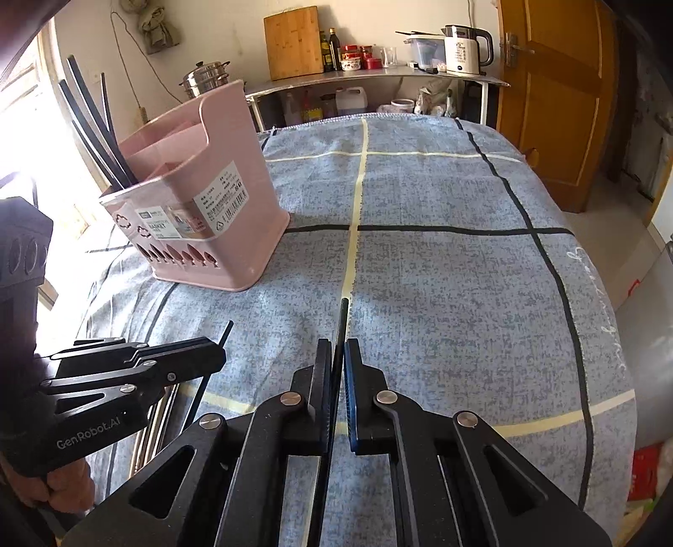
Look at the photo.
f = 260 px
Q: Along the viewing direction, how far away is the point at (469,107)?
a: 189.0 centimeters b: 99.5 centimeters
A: b: 99.5 centimeters
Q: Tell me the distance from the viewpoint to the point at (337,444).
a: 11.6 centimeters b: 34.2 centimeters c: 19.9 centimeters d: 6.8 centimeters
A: a: 11.6 centimeters
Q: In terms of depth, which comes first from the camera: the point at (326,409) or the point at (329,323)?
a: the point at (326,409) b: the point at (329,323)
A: a: the point at (326,409)
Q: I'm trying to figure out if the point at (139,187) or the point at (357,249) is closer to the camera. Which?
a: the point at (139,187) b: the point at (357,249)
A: a: the point at (139,187)
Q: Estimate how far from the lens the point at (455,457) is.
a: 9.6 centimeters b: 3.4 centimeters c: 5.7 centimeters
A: c: 5.7 centimeters
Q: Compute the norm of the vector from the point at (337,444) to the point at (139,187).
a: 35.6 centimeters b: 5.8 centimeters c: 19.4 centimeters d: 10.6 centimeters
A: c: 19.4 centimeters
